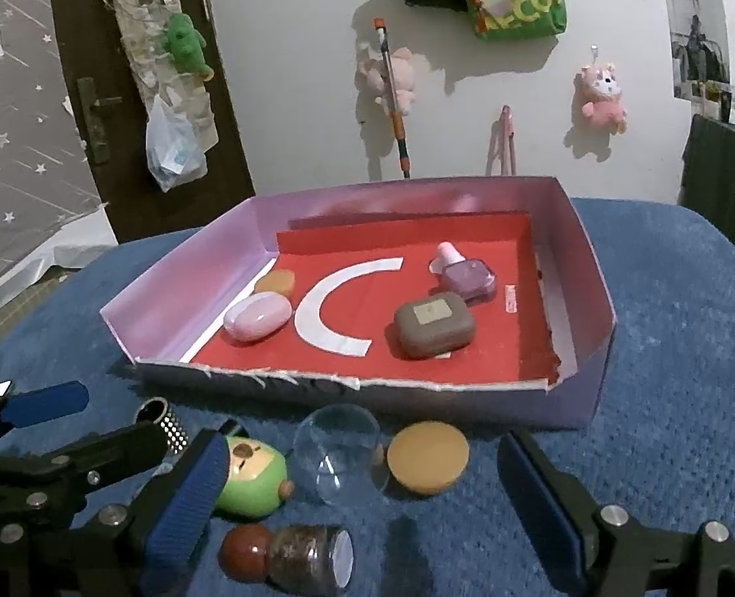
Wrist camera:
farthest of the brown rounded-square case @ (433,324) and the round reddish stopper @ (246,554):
the brown rounded-square case
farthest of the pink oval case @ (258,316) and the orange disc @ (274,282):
the orange disc
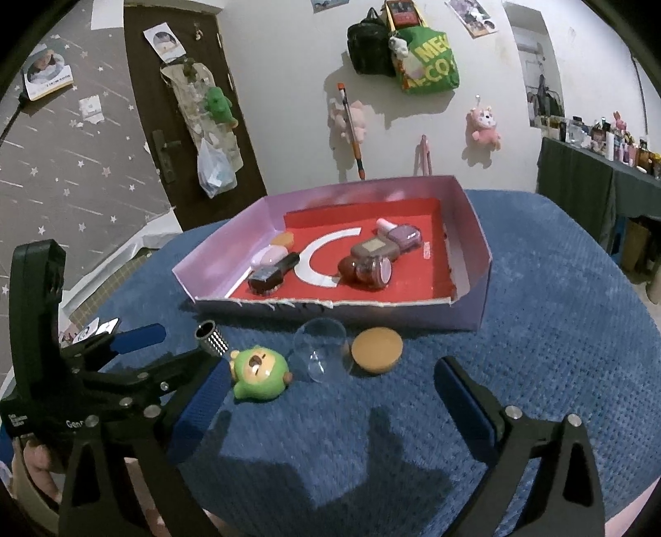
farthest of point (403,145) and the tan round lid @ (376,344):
point (403,145)
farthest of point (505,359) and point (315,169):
point (315,169)
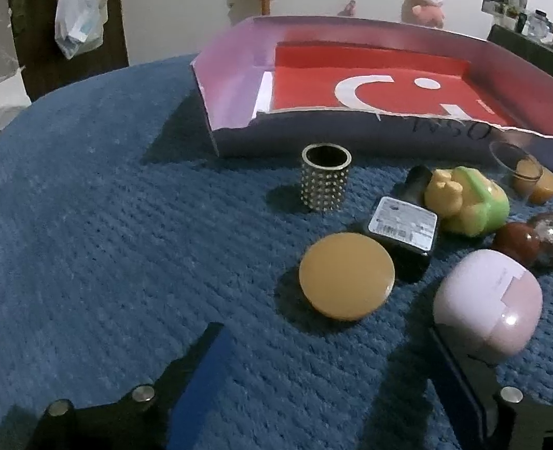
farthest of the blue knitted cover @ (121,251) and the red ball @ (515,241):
the blue knitted cover
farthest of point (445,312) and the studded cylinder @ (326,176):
the studded cylinder @ (326,176)
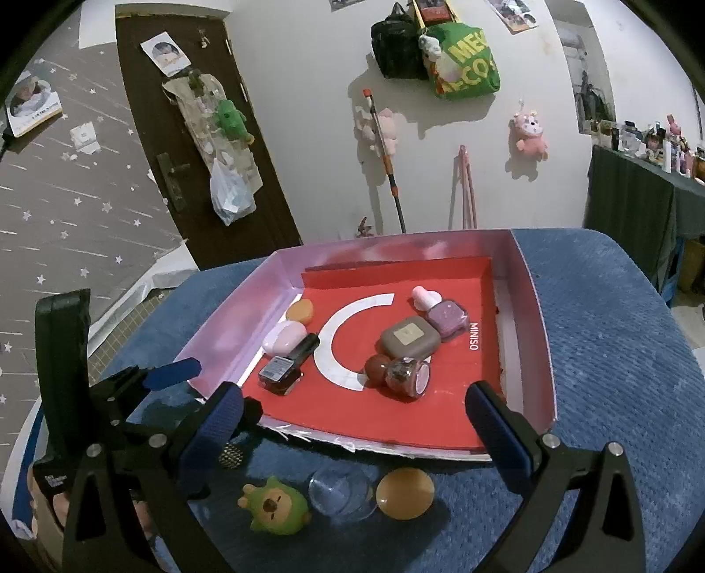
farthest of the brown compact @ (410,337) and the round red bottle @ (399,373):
the brown compact
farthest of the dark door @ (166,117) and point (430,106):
point (430,106)
